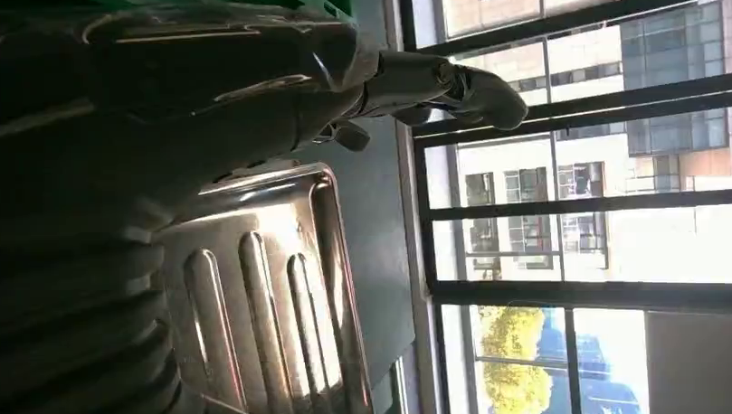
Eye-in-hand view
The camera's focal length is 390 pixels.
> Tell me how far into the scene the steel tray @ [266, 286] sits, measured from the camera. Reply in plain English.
It's 11.6 inches away.
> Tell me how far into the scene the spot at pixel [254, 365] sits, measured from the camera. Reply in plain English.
It's 11.1 inches away.
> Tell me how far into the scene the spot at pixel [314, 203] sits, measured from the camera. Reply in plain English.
It's 13.2 inches away.
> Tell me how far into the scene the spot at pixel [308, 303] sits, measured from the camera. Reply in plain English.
It's 13.0 inches away.
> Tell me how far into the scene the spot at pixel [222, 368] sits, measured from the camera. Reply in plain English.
It's 10.0 inches away.
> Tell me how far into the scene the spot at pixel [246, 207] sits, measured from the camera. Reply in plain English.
It's 10.9 inches away.
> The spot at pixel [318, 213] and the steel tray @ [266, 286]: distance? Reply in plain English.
Roughly 3.0 inches in a straight line.
